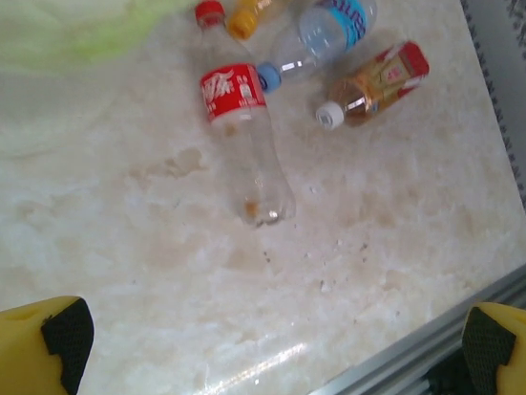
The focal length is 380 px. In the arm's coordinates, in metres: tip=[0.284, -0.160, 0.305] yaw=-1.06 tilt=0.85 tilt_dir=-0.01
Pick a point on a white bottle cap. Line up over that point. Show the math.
White bottle cap: pixel (330, 115)
Going straight down, the gripper lands at: (117, 287)
Gap right in the image: about 0.206 m
Gap up in the image: about 0.194 m
Image right, in the arm's axes = (cos(yaw), sin(yaw)) = (cos(-1.06), sin(-1.06)) = (0.489, -0.872)
Image up, in the arm's axes = (-sin(yaw), cos(yaw)) = (0.872, 0.489)
Move = gap right * image right + gap up * image up = 0.206 * (0.489, -0.872) + 0.194 * (0.872, 0.489) = (0.270, -0.085) m
New position = tip + move = (0.284, -0.160) + (0.270, -0.085) = (0.554, -0.245) m
Distance to move = sqrt(0.270^2 + (-0.085)^2) = 0.283 m
Lined up to begin with (within 0.02 m)? 0.283 >= 0.02, so no
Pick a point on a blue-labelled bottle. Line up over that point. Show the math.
Blue-labelled bottle: pixel (339, 20)
Going straight down, the gripper lands at: (117, 287)
Gap right in the image: about 0.200 m
Gap up in the image: about 0.301 m
Image right, in the arm's axes = (cos(yaw), sin(yaw)) = (cos(-1.06), sin(-1.06)) = (0.489, -0.872)
Image up, in the arm's axes = (-sin(yaw), cos(yaw)) = (0.872, 0.489)
Move = gap right * image right + gap up * image up = 0.200 * (0.489, -0.872) + 0.301 * (0.872, 0.489) = (0.360, -0.027) m
New position = tip + move = (0.284, -0.160) + (0.360, -0.027) = (0.644, -0.187) m
Distance to move = sqrt(0.360^2 + (-0.027)^2) = 0.361 m
Lined up to begin with (within 0.02 m)? 0.361 >= 0.02, so no
